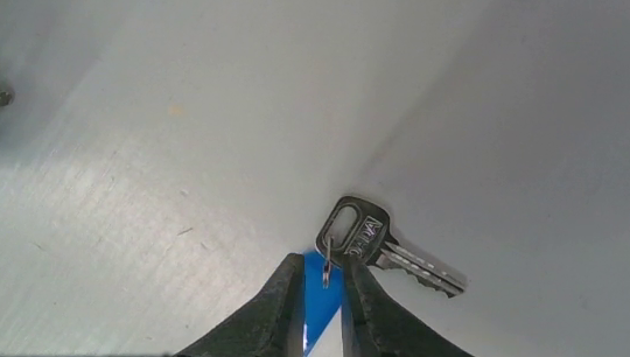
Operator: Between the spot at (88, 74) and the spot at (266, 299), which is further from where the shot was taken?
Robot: spot at (88, 74)
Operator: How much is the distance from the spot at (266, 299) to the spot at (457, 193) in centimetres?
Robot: 8.5
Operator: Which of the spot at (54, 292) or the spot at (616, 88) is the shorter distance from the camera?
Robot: spot at (616, 88)
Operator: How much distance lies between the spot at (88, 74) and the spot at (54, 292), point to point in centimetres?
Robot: 8.1
